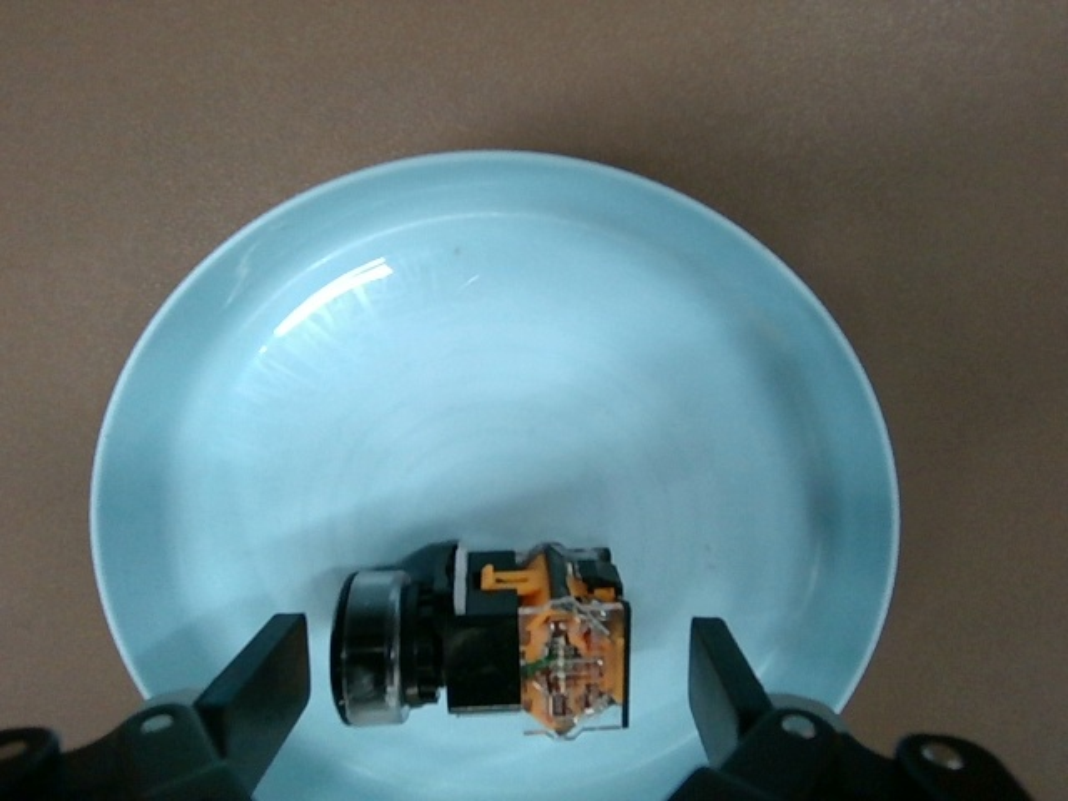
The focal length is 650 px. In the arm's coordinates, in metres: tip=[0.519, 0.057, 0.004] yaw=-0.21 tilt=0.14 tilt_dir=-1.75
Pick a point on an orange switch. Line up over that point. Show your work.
Orange switch: pixel (501, 648)
Going straight down, the gripper lands at: (498, 652)
Error right in the image ≈ 0.002 m
Error up in the image ≈ 0.014 m
Image right, in the arm's axes = (cos(yaw), sin(yaw)) = (cos(-0.21), sin(-0.21)) = (0.978, -0.208)
Image up, in the arm's axes = (-sin(yaw), cos(yaw)) = (0.208, 0.978)
Move = error right × image right + error up × image up = 0.002 × (0.978, -0.208) + 0.014 × (0.208, 0.978) = (0.005, 0.013) m
Target = tip + move = (0.519, 0.057) + (0.005, 0.013) = (0.524, 0.070) m
Length of the move = √(0.005² + 0.013²) = 0.014 m
Lined up before moving (within 0.02 m)? 0.014 < 0.02, so yes
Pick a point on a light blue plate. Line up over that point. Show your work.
Light blue plate: pixel (501, 334)
Going straight down, the gripper lands at: (498, 652)
Error right in the image ≈ 0.003 m
Error up in the image ≈ 0.079 m
Image right, in the arm's axes = (cos(yaw), sin(yaw)) = (cos(-0.21), sin(-0.21)) = (0.978, -0.208)
Image up, in the arm's axes = (-sin(yaw), cos(yaw)) = (0.208, 0.978)
Move = error right × image right + error up × image up = 0.003 × (0.978, -0.208) + 0.079 × (0.208, 0.978) = (0.019, 0.077) m
Target = tip + move = (0.519, 0.057) + (0.019, 0.077) = (0.538, 0.134) m
Length of the move = √(0.019² + 0.077²) = 0.079 m
Lined up before moving (within 0.02 m)? 0.079 ≥ 0.02, so no
